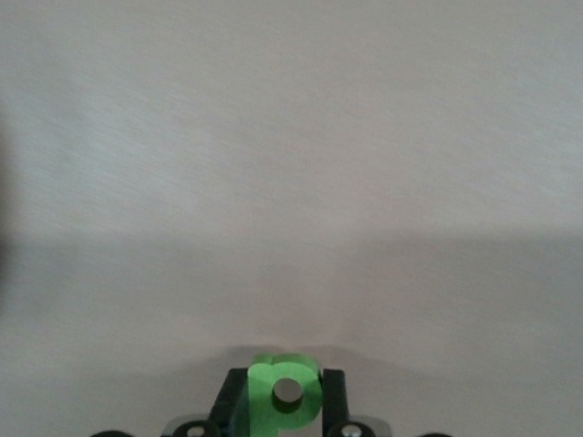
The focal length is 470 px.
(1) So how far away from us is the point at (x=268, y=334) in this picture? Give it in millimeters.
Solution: Approximately 174 millimeters
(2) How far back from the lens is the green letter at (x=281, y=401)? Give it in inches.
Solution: Approximately 6.0 inches
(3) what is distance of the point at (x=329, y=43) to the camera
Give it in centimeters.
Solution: Approximately 17.0 centimeters
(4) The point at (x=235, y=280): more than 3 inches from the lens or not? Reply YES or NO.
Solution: YES
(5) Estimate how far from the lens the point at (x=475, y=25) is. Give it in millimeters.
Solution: Approximately 164 millimeters
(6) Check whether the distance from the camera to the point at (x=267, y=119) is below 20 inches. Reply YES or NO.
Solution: YES
